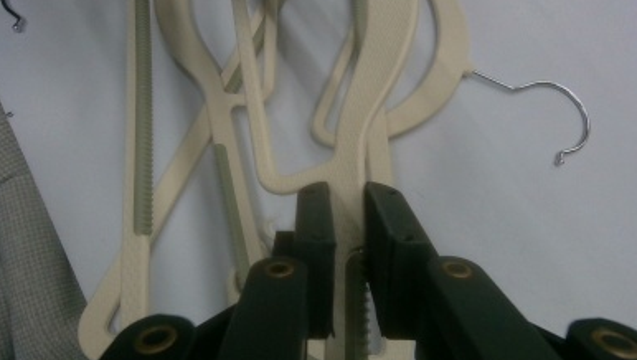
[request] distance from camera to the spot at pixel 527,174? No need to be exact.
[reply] 20 centimeters
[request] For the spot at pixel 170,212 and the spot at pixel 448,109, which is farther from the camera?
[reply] The spot at pixel 448,109
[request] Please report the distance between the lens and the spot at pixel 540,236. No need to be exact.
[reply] 19 centimeters
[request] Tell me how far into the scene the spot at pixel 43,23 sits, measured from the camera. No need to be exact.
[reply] 19 centimeters
